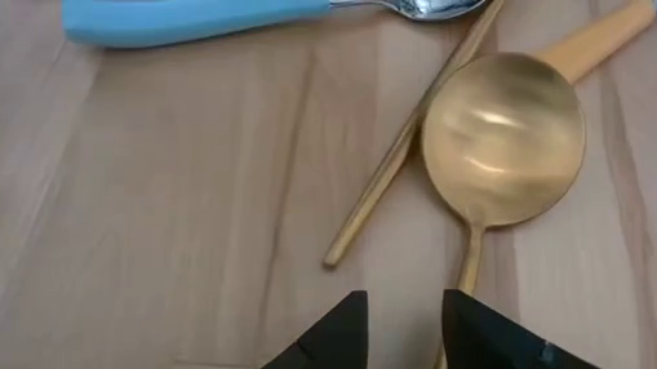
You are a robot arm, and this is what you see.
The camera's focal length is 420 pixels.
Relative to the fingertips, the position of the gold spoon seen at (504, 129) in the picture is higher.
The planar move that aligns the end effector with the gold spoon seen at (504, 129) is 31 mm to the right and 41 mm up.
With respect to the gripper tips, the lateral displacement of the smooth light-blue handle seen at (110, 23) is 92 mm to the left.
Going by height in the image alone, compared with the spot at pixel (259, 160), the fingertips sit lower.
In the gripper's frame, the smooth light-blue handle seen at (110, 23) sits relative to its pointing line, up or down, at 72 mm up.
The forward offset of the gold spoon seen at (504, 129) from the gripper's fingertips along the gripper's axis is 30 mm.
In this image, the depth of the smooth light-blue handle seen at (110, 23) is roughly 132 mm.
